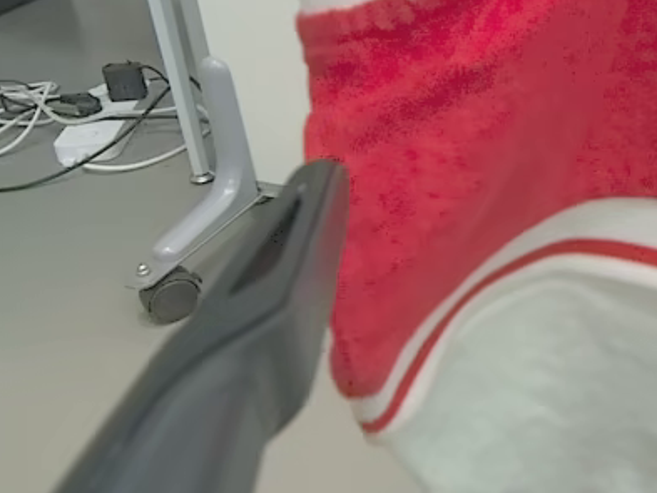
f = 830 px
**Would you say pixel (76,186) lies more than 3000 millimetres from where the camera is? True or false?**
false

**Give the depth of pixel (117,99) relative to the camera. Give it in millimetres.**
It's roughly 1492 millimetres from the lens.

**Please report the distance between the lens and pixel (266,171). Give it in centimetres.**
I'd say 103.8 centimetres.

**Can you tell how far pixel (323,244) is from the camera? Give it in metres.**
It's roughly 0.095 metres from the lens.

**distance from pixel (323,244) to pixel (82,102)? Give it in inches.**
57.4 inches

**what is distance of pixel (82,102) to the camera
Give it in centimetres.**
It's 147.4 centimetres away.

